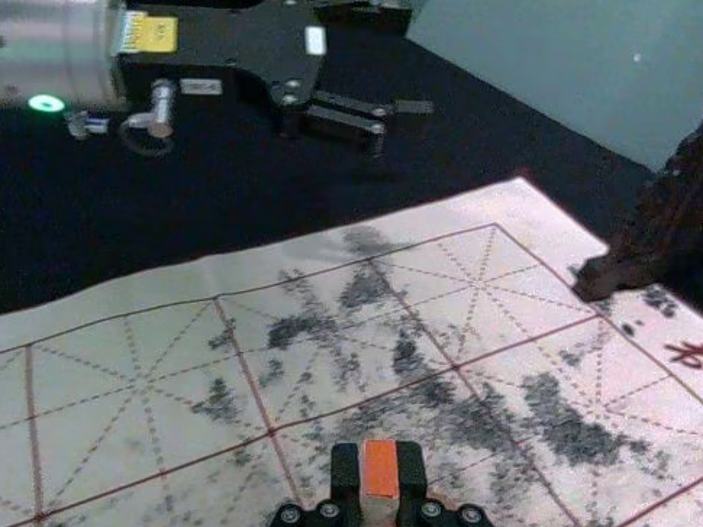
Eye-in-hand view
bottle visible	no
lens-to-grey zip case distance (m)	no grey zip case visible
